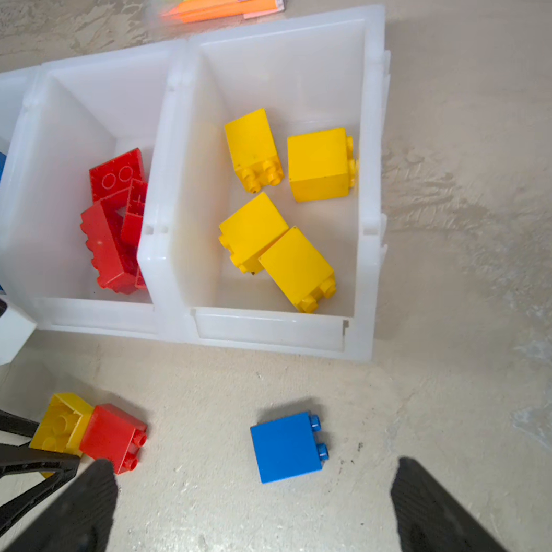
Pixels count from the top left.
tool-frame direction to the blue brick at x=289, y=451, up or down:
Down.
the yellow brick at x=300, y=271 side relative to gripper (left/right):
Right.
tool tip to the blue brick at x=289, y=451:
131 mm.
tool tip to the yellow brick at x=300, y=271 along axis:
137 mm.
